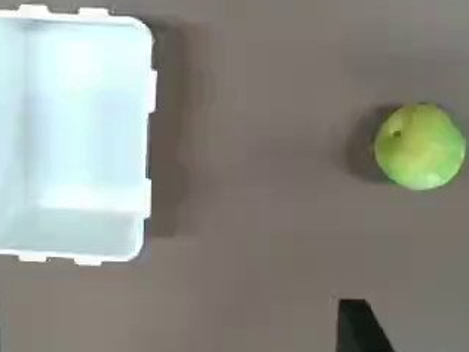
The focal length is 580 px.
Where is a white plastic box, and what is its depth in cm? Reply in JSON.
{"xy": [12, 131], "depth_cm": 56.7}
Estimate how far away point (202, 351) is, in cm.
65.1
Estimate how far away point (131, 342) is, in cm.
65.0
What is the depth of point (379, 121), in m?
0.60
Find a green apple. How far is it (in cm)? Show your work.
Pixel: (417, 146)
Opposite edges: (388, 117), (450, 179)
Span in pixels = sqrt((450 - 388)^2 + (179 - 117)^2) = 88 px
Real span ≈ 8.3 cm
Depth = focal length * real span / span in pixels = 580 * 8.3 / 88 = 54.7 cm
